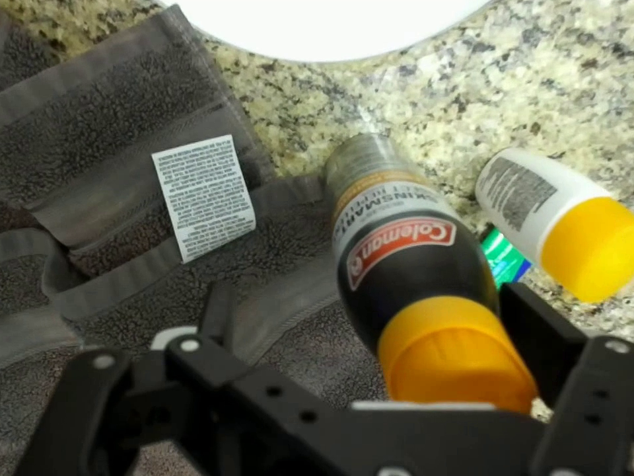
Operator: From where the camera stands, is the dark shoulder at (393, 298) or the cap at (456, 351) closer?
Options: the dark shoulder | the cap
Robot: the cap
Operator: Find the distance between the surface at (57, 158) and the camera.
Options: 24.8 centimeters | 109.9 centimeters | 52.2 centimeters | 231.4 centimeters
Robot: 24.8 centimeters
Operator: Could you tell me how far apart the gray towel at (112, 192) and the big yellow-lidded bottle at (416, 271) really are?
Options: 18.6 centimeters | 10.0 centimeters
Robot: 18.6 centimeters
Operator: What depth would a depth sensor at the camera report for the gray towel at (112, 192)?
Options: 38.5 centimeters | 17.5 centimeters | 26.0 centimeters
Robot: 26.0 centimeters
